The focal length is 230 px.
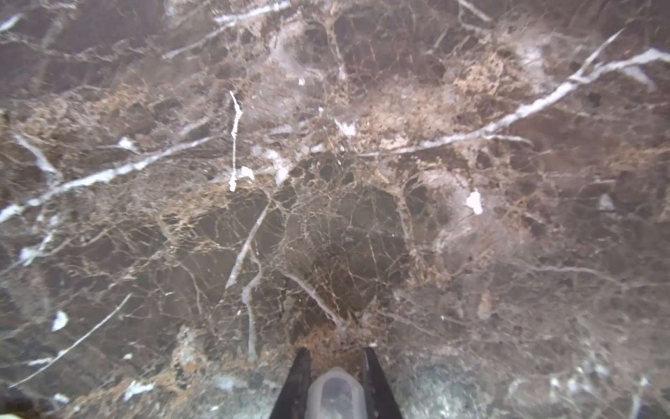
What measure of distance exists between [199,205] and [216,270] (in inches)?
1.34

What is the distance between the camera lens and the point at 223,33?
143 mm

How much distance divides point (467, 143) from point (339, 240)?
0.283 feet

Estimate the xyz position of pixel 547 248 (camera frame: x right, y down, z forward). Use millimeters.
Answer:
(108, 18, 119)

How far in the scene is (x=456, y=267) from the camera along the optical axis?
118 millimetres

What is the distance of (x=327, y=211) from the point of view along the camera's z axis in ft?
0.41

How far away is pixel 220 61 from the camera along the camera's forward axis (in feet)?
0.46

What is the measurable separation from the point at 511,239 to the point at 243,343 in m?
0.14

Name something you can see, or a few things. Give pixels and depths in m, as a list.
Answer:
- translucent cap (333, 394): 0.104 m

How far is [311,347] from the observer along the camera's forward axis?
0.11 m

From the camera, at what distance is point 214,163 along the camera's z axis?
0.13m

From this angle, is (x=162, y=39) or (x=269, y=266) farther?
(x=162, y=39)

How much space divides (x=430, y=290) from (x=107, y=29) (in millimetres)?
237

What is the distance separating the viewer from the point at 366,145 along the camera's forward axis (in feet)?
0.42

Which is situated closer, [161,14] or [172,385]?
[172,385]

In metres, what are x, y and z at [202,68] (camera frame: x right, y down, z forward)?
(-0.077, -0.079, 0.139)

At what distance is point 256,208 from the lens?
124 mm
